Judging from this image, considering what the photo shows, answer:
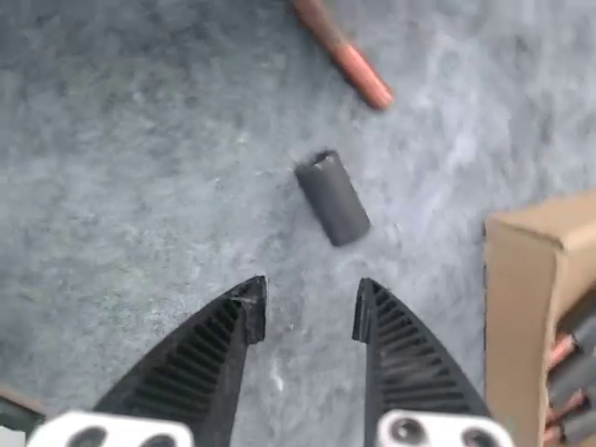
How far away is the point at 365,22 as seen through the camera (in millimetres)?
167

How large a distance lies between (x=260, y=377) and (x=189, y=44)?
0.136m

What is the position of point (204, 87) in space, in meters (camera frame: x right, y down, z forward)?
(-0.038, -0.051, 0.157)

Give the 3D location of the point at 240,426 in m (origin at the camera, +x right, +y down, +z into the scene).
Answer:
(-0.029, 0.088, 0.182)

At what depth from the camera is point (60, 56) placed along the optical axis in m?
0.144

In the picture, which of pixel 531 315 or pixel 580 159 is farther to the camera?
pixel 580 159

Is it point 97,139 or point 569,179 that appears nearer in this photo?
point 97,139

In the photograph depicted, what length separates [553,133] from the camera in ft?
0.661

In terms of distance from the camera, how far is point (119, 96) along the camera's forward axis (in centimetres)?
15.1

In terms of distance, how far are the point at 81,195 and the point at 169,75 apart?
0.176 feet

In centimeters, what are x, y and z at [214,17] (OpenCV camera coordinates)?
(-3.4, -7.6, 15.4)

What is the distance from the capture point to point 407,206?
186 mm

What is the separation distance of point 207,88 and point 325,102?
0.152ft

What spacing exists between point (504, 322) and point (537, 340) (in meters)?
0.019

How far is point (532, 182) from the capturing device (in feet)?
0.665

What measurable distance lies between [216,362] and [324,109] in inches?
4.37

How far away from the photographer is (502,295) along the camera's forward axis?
196mm

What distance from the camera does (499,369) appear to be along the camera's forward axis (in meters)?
0.208

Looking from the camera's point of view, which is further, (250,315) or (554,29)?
(554,29)

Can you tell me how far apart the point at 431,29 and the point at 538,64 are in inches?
2.26

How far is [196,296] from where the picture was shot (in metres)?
0.169

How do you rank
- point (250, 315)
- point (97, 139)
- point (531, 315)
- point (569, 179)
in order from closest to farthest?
point (250, 315)
point (97, 139)
point (531, 315)
point (569, 179)

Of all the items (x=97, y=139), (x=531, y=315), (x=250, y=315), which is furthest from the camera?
(x=531, y=315)
